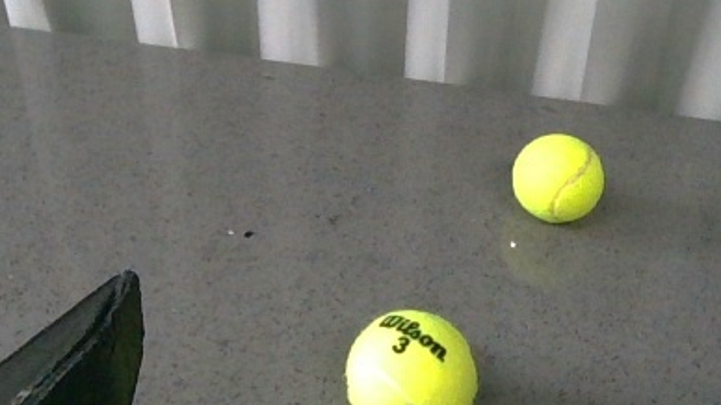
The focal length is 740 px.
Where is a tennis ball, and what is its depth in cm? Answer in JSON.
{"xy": [411, 366], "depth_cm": 36.0}
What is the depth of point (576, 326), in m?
0.468
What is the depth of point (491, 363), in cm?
43.7
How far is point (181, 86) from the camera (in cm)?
72.7
